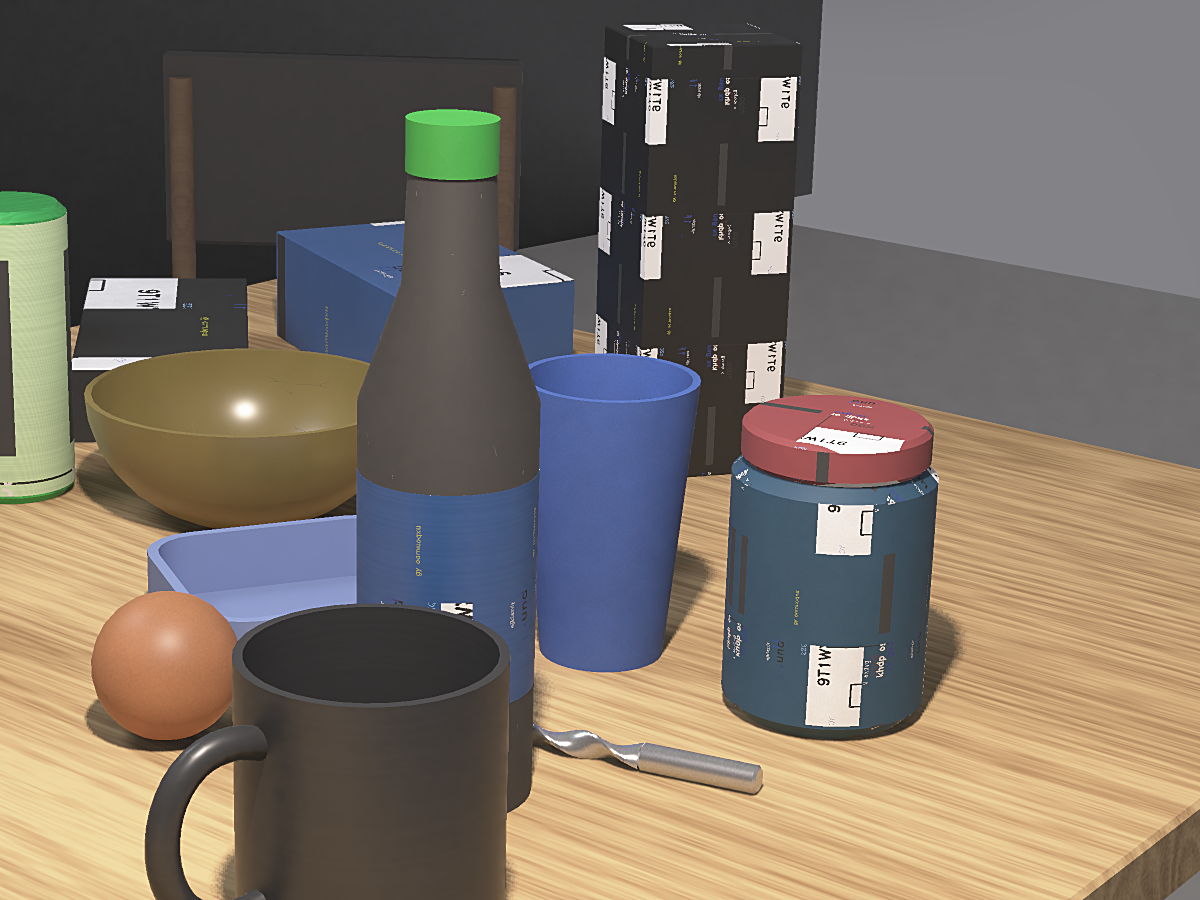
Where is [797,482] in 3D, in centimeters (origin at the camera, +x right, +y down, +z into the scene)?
(7.0, 1.1, 88.3)

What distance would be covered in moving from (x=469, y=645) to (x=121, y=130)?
4336mm

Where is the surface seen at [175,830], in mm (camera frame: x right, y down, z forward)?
(-117, 105, 693)

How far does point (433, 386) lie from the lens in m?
0.79

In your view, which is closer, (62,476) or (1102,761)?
(1102,761)

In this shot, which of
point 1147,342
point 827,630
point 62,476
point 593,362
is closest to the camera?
point 827,630

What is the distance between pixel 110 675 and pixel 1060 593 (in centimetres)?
41.4

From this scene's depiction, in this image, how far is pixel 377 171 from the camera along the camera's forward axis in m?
2.97

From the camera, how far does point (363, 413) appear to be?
80.7 cm

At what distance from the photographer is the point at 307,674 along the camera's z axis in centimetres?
76.6

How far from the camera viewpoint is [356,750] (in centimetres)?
69.7

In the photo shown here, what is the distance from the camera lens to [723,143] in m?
1.15

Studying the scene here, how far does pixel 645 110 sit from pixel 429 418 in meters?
0.39

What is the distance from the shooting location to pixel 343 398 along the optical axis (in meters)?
1.18

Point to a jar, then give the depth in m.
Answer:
(829,565), 0.883 m

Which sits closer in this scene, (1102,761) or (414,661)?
(414,661)

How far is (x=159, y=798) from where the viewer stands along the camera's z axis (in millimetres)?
691

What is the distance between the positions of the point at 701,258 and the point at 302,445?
0.22 metres
